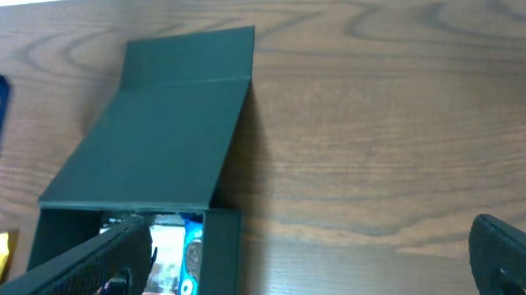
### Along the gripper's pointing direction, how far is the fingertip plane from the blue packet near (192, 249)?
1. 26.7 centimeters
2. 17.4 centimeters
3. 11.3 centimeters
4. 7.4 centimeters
2. 17.4 centimeters

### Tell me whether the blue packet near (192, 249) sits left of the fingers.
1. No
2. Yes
2. Yes

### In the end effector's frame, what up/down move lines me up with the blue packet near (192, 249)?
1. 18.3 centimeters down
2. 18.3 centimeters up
1. 18.3 centimeters down

